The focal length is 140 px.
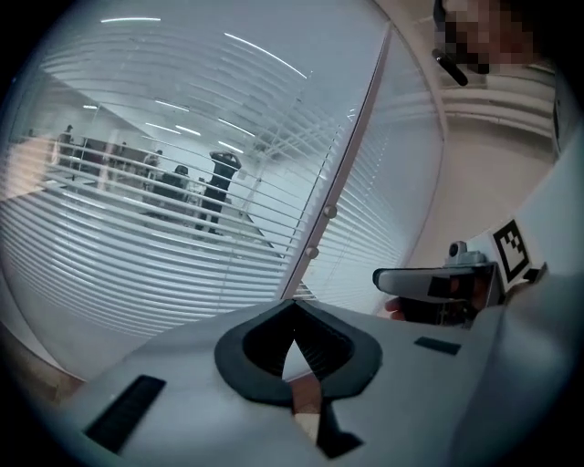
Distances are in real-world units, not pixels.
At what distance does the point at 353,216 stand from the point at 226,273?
28.7cm

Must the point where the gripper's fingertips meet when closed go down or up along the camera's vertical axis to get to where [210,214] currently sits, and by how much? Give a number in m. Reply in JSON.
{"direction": "up", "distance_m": 0.078}

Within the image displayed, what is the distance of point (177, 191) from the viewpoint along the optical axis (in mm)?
138

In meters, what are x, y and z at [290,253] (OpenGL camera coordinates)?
(-0.004, -0.037, -0.253)

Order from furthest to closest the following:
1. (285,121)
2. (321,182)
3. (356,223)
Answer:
(356,223)
(321,182)
(285,121)

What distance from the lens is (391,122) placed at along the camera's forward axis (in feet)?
0.84

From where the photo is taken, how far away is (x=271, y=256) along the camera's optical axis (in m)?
0.24

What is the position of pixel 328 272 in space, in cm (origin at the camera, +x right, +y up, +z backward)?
(9.3, -10.1, -34.0)

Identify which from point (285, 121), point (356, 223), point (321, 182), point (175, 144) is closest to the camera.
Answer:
point (175, 144)

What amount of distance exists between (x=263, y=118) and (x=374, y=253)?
481 mm

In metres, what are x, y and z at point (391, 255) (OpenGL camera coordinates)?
(0.442, -0.102, -0.533)

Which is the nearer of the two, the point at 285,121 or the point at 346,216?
the point at 285,121

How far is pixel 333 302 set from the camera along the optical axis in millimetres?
425

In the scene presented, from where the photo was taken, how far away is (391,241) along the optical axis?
18.51 inches

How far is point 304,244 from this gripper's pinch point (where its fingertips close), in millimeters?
153

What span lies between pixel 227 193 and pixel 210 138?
0.07 m

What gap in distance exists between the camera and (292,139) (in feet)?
0.59

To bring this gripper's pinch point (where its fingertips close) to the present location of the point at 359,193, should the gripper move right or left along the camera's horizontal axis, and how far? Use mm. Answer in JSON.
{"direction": "right", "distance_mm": 144}

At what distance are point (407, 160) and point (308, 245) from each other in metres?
0.45

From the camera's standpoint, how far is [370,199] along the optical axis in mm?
315

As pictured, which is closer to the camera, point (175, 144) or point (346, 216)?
point (175, 144)

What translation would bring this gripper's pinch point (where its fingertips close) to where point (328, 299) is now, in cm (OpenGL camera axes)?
(10.6, -15.5, -28.9)

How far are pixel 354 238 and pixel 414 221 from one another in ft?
1.60

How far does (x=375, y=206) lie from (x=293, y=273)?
0.28 meters

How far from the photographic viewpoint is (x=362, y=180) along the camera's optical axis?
0.905 feet

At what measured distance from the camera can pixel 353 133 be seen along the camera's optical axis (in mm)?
214
